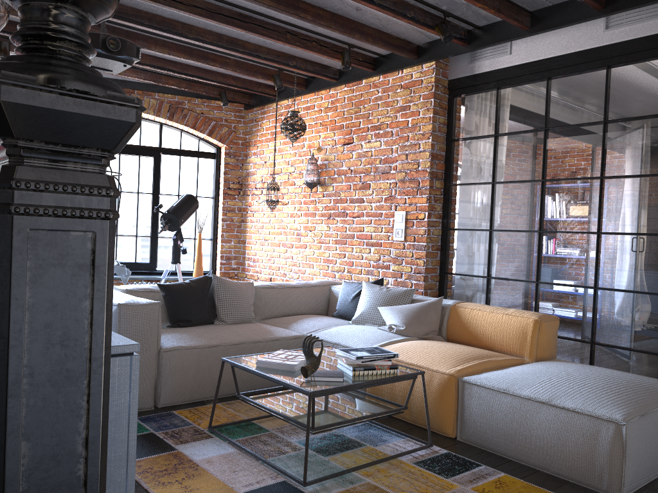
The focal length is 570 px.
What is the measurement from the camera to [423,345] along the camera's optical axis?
3640mm

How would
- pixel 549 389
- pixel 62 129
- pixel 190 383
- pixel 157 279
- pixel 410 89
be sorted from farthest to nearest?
pixel 157 279 → pixel 410 89 → pixel 190 383 → pixel 549 389 → pixel 62 129

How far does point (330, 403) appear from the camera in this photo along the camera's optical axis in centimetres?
303

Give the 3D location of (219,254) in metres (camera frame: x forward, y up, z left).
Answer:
(6.98, -0.05, 1.34)

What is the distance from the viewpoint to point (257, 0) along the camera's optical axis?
3.76 metres

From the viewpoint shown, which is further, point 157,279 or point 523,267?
point 157,279

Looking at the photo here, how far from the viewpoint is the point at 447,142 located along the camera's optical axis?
190 inches

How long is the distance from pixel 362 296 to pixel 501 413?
5.92ft

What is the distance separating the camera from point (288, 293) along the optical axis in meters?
4.86

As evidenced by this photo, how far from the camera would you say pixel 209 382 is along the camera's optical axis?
360cm

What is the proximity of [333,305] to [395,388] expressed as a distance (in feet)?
5.76

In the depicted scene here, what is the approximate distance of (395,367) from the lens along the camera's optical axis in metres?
2.86

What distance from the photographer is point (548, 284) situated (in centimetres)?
412

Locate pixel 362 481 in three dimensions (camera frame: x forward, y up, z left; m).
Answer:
(2.51, -1.02, -0.15)

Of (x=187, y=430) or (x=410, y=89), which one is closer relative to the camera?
(x=187, y=430)

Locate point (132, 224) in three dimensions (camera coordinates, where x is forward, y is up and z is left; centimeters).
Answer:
(4230, 192, 1457)

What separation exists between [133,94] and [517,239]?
4.54 metres

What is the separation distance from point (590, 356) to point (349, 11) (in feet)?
9.74

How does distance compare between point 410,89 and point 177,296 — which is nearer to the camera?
point 177,296

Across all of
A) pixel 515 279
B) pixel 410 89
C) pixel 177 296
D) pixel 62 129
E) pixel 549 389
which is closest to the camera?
pixel 62 129

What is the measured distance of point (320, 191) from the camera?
583cm

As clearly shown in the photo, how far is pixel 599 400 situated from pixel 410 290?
1870 mm

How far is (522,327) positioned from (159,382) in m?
2.29
